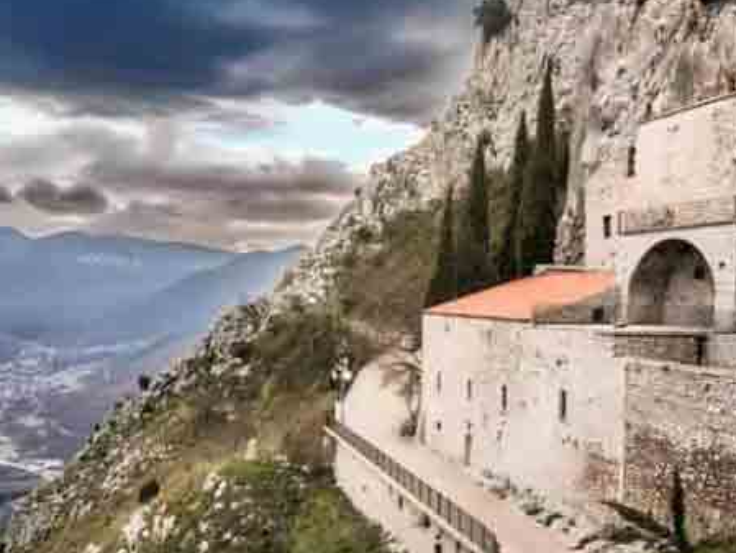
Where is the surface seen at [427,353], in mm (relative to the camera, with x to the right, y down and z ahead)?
(3250, 4220, 39531)

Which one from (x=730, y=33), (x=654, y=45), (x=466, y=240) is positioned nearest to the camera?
(x=730, y=33)

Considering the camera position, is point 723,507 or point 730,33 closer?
point 723,507

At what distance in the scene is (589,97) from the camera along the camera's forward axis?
50.8 m

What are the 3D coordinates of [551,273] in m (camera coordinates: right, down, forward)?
(10.01, -0.14, 39.42)

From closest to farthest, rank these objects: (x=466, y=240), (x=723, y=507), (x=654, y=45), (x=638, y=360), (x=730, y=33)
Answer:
(x=723, y=507)
(x=638, y=360)
(x=730, y=33)
(x=654, y=45)
(x=466, y=240)

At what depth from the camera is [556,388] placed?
26.3 meters

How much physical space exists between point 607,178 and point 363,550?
22.0 metres

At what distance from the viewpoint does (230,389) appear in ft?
195

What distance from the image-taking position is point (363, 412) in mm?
45765

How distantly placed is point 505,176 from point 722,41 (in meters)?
39.8

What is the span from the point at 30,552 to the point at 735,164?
1961 inches

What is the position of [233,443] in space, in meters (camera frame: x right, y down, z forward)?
(-9.10, 11.47, 50.15)

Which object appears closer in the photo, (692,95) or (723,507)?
(723,507)

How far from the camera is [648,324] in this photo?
1053 inches

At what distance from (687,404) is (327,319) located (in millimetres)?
46303

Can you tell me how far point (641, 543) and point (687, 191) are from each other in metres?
16.4

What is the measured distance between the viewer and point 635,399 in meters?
21.8

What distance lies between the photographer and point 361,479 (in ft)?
109

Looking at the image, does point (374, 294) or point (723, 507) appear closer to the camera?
point (723, 507)

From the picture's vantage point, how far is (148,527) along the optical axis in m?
37.8

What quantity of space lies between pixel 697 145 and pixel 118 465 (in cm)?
4625

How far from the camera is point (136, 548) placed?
36371mm
